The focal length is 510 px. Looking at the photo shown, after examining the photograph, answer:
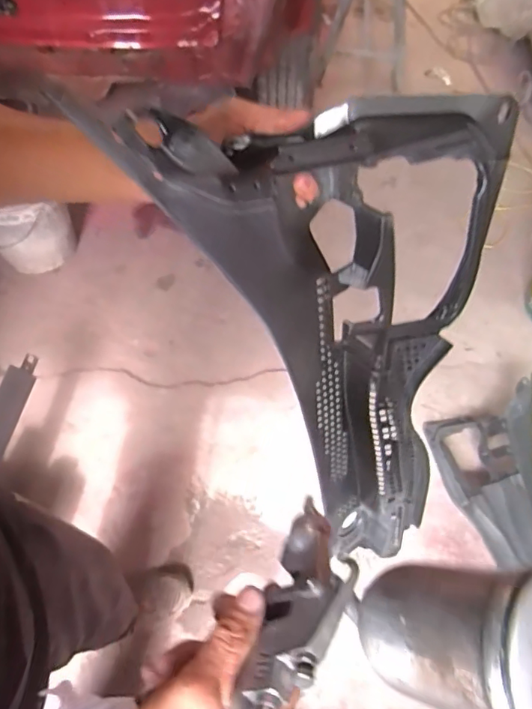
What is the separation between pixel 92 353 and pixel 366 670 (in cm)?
109.9

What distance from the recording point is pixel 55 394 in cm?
142.5

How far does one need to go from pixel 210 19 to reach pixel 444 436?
1275mm

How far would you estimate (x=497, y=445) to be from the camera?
1.351 metres

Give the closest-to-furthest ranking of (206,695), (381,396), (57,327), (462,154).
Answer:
(206,695), (462,154), (381,396), (57,327)

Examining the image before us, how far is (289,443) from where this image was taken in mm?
1408

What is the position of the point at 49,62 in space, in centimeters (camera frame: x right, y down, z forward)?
(-61.5, -82.7, 141.9)

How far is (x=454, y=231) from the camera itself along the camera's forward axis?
195.9cm

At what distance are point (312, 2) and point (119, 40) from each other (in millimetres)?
605

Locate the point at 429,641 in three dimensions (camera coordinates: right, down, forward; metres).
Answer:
(0.085, 0.150, 0.271)

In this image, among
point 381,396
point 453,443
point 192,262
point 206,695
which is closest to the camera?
point 206,695

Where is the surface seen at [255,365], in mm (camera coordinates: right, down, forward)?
(-32, 33, 1565)

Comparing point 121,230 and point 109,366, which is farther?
point 121,230

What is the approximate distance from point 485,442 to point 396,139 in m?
1.149

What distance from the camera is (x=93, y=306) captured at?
1.636m

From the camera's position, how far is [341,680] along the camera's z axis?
3.759 feet

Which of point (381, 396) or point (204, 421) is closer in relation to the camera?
point (381, 396)

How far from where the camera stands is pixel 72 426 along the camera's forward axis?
4.560 feet

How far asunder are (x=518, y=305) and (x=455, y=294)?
135.8 centimetres

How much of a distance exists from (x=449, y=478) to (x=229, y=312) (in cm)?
82.7

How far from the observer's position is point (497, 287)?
1733 mm

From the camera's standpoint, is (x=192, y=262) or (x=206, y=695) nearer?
(x=206, y=695)

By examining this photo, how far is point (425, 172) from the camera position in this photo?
1.991 metres
